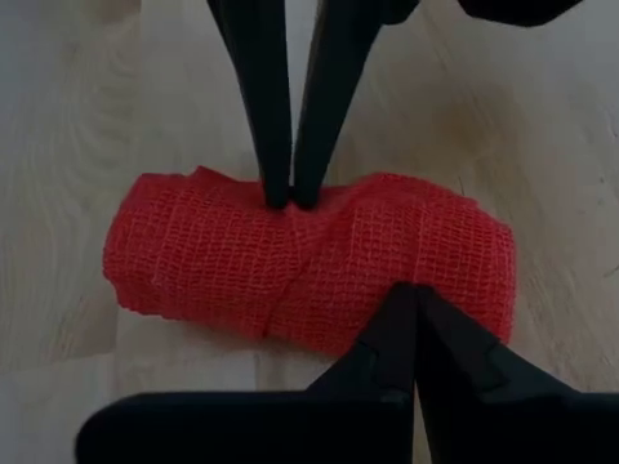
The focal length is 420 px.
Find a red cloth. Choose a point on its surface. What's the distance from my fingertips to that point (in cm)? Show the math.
Where the fingertips would meet: pixel (413, 305), depth ≈ 10.9 cm
Red cloth: pixel (223, 263), depth ≈ 10.8 cm
Ahead = object depth - fingertip depth = 10.8 - 10.9 = -0.1 cm
Right of the fingertips ≈ -4.9 cm
Down from the fingertips ≈ -1.1 cm
Distance = √(ahead² + right² + down²) = √((-0.1)² + (-4.9)² + (-1.1)²) = 5.0 cm
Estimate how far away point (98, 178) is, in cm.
15.5
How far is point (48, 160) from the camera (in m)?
0.16
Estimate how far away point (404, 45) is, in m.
0.18
